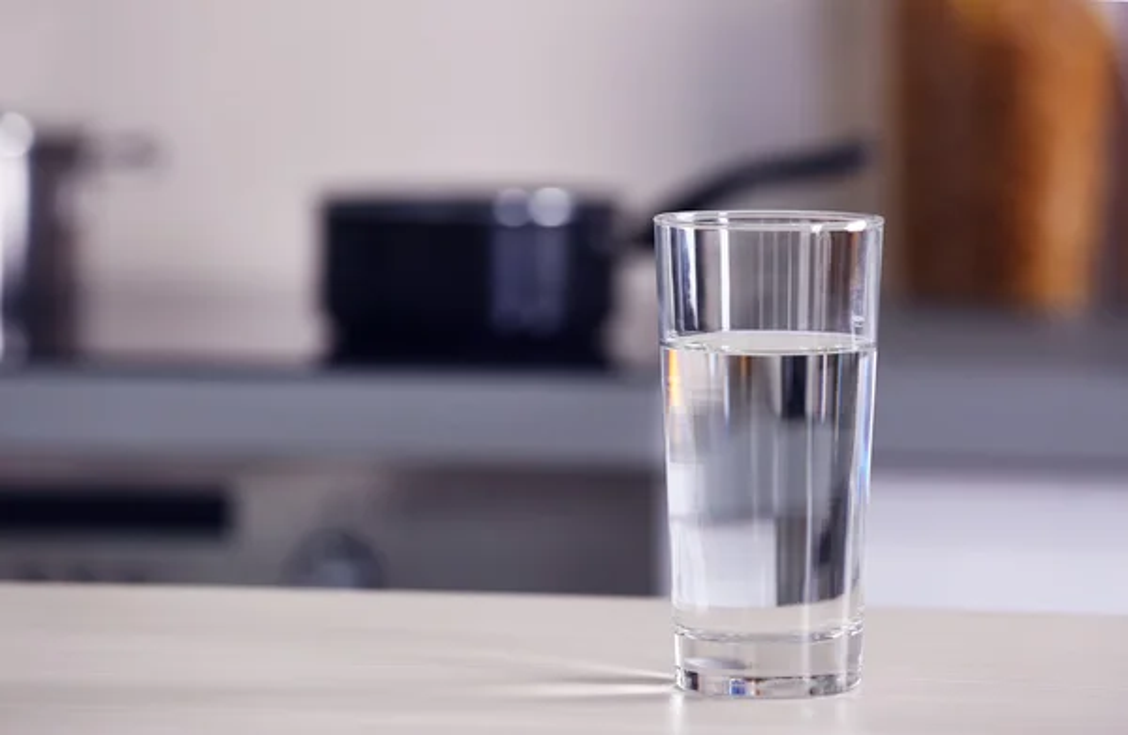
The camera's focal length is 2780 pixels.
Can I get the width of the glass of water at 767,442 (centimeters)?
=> 5.9 centimeters
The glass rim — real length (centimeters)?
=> 6.7 centimeters
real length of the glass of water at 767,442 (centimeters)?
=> 14.0 centimeters
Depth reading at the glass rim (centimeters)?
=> 81.9 centimeters
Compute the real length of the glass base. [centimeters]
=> 5.4 centimeters
